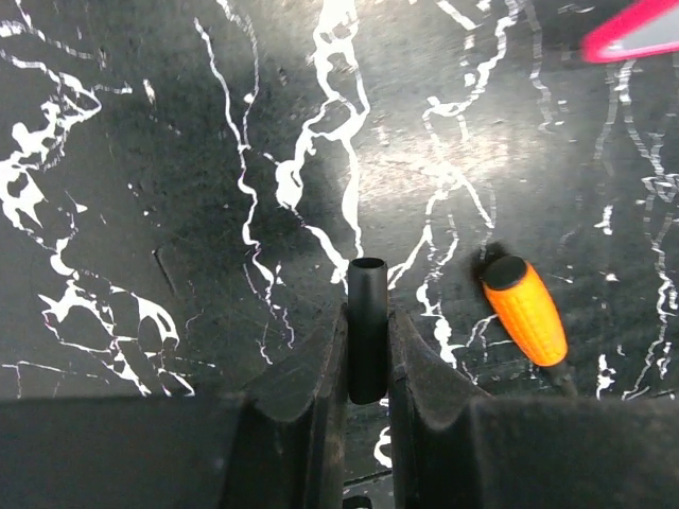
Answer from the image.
[request] Compared to the surface at column 431, row 406, how much farther from the lens is the surface at column 639, row 292? In centimetres, please.
[reply] Depth difference is 17 cm.
[request] Compared to the surface at column 31, row 178, how much farther from the lens is the surface at column 598, row 273? In centimetres, please.
[reply] Depth difference is 5 cm.
[request] Compared to the surface at column 243, row 79, how much farther from the lens is the surface at column 647, row 239? In centimetres, please.
[reply] Depth difference is 5 cm.
